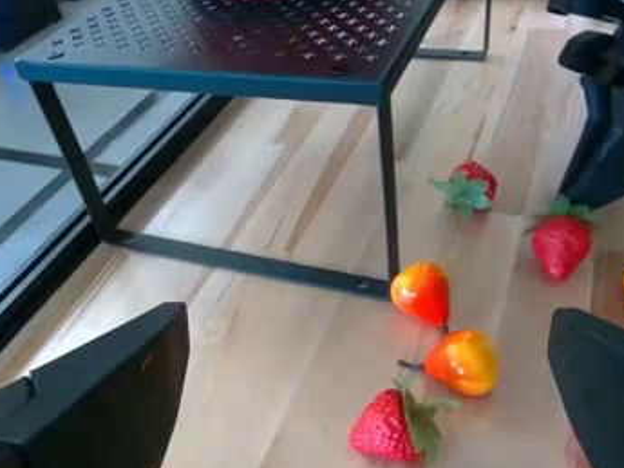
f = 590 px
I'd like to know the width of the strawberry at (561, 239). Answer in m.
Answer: Around 0.030m
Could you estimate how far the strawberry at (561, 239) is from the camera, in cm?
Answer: Around 32.4cm
